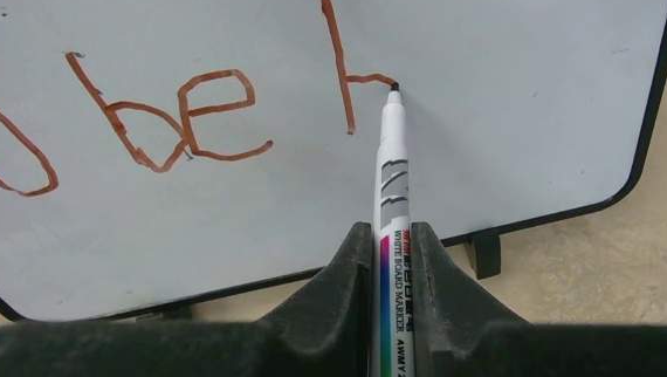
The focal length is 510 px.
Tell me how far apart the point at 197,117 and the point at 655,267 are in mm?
249

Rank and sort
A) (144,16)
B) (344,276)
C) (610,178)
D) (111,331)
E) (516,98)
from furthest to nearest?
1. (610,178)
2. (516,98)
3. (144,16)
4. (344,276)
5. (111,331)

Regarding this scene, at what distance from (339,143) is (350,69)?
0.101 ft

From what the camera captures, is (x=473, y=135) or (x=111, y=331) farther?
(x=473, y=135)

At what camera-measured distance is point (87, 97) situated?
0.582 ft

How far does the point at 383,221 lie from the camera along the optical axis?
13.6cm

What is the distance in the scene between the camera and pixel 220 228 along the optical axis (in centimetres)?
21.9

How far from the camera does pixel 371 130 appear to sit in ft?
0.619

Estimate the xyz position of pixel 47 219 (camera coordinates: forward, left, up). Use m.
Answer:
(0.214, 0.111, -0.012)

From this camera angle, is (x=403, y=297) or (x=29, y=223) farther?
(x=29, y=223)

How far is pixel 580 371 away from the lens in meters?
0.031

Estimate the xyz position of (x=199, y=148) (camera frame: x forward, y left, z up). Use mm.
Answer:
(192, 48, 15)

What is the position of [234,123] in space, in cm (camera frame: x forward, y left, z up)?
(18.5, 3.4, 2.3)

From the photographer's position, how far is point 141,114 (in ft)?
0.597

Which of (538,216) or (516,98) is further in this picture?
(538,216)

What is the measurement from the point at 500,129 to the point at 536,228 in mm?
105

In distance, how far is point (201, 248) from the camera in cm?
22.7

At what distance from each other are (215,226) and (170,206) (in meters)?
0.020

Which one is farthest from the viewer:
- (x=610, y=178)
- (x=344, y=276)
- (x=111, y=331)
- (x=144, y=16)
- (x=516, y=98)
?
(x=610, y=178)

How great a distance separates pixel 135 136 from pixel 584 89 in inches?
6.45

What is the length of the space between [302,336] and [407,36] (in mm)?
120

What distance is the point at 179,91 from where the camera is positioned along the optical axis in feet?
0.579

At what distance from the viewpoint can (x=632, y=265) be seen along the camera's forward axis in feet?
0.865
